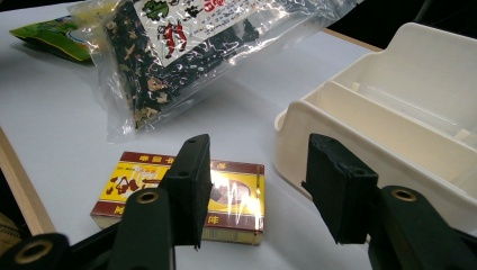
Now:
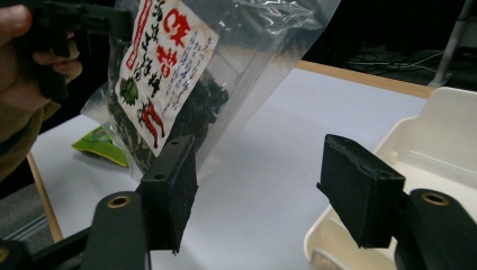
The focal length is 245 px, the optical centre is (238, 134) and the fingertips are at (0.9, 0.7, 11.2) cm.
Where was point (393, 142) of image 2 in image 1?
[357, 73]
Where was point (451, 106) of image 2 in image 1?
[412, 42]
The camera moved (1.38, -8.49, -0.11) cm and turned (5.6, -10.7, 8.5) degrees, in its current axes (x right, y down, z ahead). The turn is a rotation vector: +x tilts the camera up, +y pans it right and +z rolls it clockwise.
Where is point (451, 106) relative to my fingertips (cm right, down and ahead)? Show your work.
In image 1: (412, 42)
Lens distortion: small
With the camera's turn undone = (412, 42) rotated by (-5.6, 10.7, -8.5) degrees = (466, 25)
Disparity in y = 25 - 106 = -81 px
Pixels from centre = 25 - 134 = -109 px
Depth = (focal length * move down - pixels from centre * move ahead) / disparity = (245 * (-8.49) - (-109) * (-0.11)) / (-81) = (-2080.05 - 11.99) / (-81) = -2092.04 / (-81) = 25.8 cm
Right of the camera: about 22.7 cm
Down from the camera: about -3.1 cm
From the fingertips = (right, down, depth) - fingertips = (22.7, -3.1, 25.8) - (0.9, 0.7, 11.2) = (21.8, -3.8, 14.6) cm
Between the fingers? no
